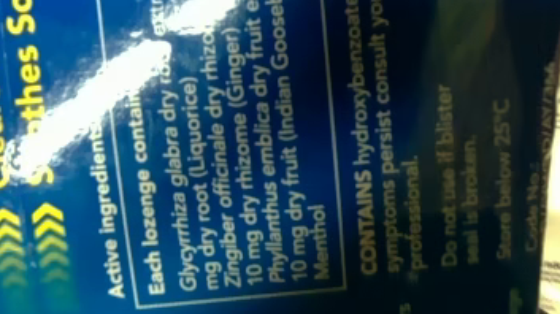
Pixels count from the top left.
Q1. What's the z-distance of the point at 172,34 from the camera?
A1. 5.2 cm

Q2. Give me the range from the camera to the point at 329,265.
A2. 5.7 cm

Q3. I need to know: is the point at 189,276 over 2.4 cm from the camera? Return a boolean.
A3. true

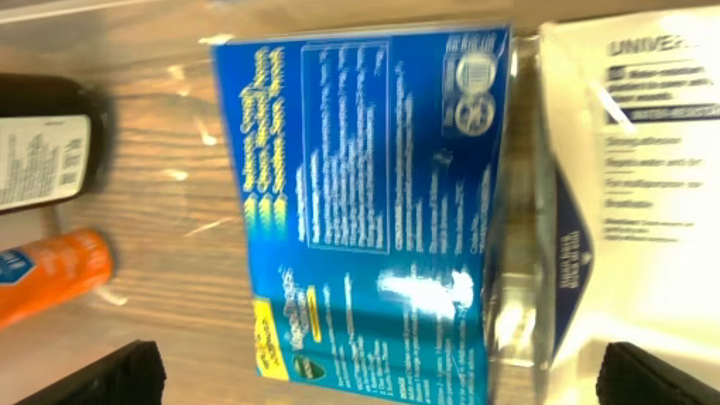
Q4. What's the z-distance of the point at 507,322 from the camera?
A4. 15.9 cm

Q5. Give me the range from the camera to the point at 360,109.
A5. 11.5 cm

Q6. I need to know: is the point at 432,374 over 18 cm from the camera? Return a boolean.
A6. false

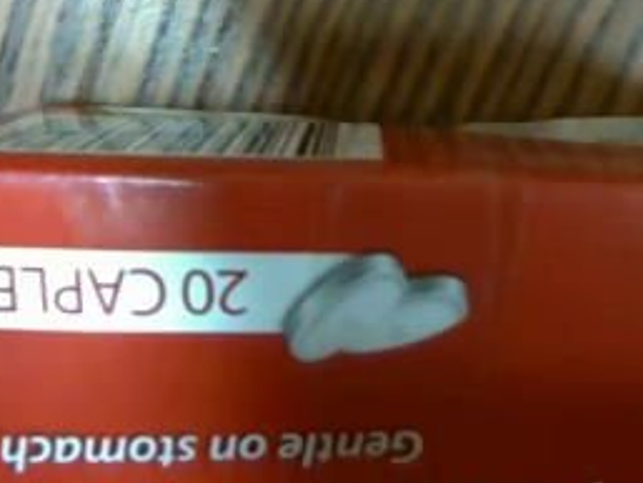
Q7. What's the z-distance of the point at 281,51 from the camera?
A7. 8.1 cm

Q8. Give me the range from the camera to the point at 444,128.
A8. 7.8 cm

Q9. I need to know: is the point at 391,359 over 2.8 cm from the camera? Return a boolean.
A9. true

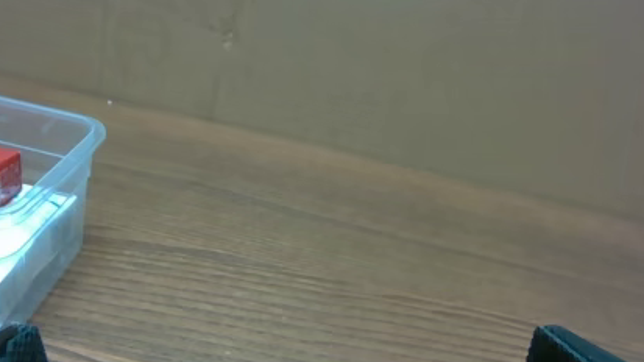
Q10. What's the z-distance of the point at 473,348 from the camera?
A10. 38.5 cm

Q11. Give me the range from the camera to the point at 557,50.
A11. 58.4 cm

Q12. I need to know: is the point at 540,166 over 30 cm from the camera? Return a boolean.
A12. true

